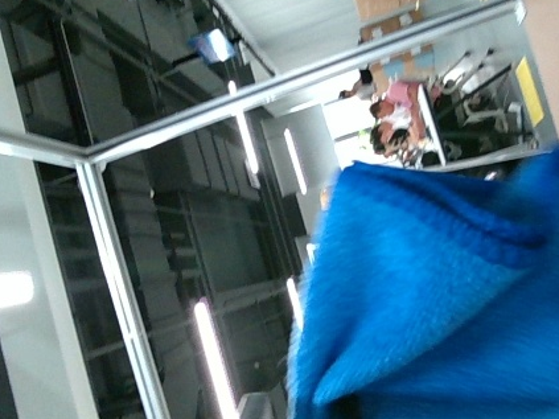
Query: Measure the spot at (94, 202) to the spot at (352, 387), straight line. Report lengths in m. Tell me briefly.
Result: It's about 1.4 m.
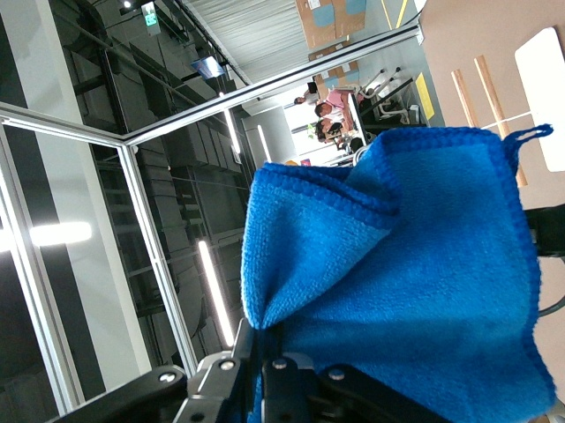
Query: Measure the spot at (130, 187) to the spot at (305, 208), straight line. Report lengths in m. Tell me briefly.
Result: It's about 1.3 m.
